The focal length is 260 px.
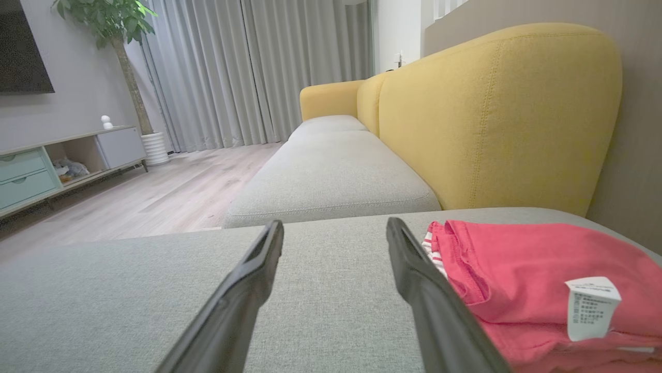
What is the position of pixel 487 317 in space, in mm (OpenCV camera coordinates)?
(106, 75, 171)

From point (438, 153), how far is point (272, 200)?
447 millimetres

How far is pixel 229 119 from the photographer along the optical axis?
3543 millimetres

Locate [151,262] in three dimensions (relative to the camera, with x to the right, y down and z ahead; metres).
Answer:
(-0.267, 0.082, 0.373)

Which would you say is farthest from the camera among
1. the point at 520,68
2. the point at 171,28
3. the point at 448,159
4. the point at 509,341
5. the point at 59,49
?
the point at 171,28

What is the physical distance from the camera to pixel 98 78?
253.5cm

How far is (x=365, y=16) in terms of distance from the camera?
311.7 cm

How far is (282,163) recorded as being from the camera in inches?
35.82

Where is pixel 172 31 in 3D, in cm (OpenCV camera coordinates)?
(-198.6, -220.5, 310.6)

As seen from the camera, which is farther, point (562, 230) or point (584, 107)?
point (584, 107)

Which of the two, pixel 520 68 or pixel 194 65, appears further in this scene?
pixel 194 65

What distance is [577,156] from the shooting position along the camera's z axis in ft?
1.65

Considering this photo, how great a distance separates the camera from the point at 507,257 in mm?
212

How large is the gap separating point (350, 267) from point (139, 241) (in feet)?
1.33

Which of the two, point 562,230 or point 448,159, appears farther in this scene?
point 448,159

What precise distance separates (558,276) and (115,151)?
120.88 inches

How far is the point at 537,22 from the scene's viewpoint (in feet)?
2.16

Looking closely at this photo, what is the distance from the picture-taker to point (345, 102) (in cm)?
266.1

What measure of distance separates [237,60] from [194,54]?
1.802 ft

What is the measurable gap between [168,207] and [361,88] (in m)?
1.89

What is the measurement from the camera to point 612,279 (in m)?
0.19

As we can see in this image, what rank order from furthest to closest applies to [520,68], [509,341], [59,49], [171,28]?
[171,28], [59,49], [520,68], [509,341]

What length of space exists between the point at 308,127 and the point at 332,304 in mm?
1887
